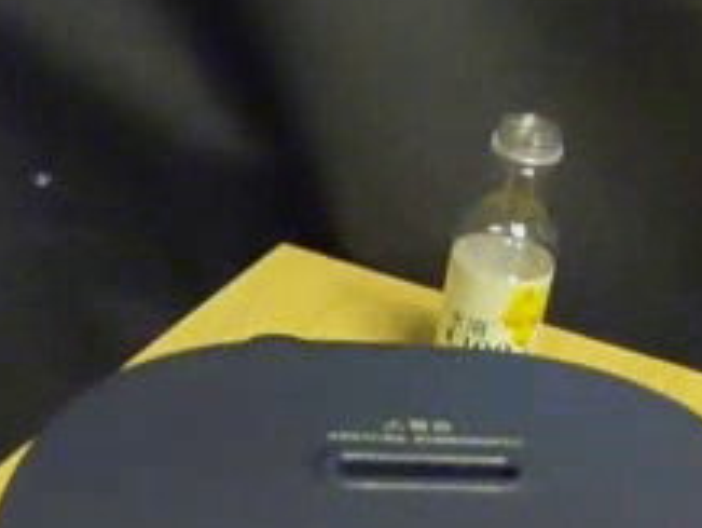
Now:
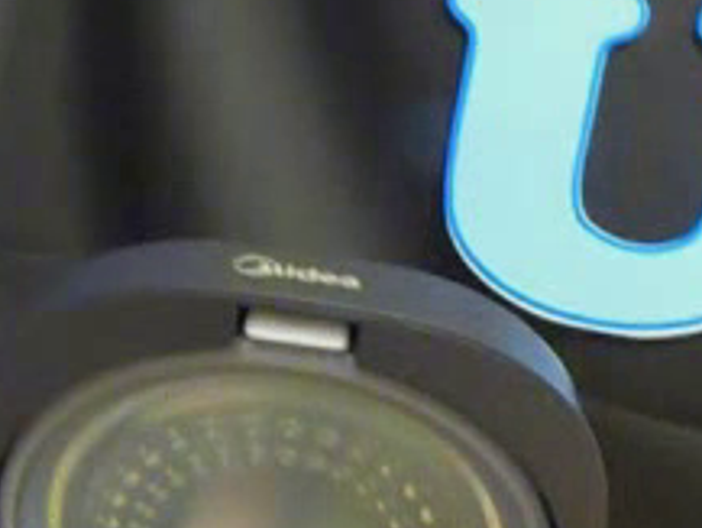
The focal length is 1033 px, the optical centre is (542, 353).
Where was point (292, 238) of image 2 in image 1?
out of view
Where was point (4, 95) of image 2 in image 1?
out of view
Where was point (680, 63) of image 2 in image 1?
out of view
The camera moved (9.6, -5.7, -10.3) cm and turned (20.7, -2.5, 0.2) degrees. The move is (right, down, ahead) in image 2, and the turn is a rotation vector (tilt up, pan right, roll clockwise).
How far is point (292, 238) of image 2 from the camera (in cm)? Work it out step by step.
Match in image 1: out of view, so can't triangulate
Estimated depth ≈ 82.7 cm
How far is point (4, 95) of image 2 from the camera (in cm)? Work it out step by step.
Match in image 1: out of view, so can't triangulate
Estimated depth ≈ 85.3 cm
